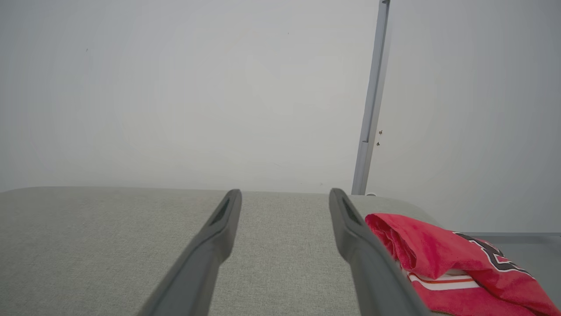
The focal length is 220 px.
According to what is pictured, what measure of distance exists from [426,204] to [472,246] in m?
0.56

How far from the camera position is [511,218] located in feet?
2.64

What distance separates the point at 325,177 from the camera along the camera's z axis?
0.70 meters

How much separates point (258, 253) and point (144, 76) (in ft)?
1.85

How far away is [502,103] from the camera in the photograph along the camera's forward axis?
26.51 inches

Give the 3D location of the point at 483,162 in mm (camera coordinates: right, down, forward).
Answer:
(707, 19, 735)

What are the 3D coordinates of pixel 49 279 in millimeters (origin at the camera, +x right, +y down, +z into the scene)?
(-301, 160, 262)

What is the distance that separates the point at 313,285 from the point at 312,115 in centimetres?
46.3

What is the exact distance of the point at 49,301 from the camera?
0.24 m

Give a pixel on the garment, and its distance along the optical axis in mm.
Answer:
[442,263], 267 mm

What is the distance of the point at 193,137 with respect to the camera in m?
0.64

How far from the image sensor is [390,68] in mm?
636

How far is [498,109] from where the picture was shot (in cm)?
67.9

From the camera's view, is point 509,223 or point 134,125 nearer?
point 134,125

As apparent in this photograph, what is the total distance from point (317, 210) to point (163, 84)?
52.7cm

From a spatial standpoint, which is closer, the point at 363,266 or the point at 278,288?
the point at 363,266

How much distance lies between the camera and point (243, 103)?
0.62 metres

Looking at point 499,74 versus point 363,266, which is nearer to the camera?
point 363,266
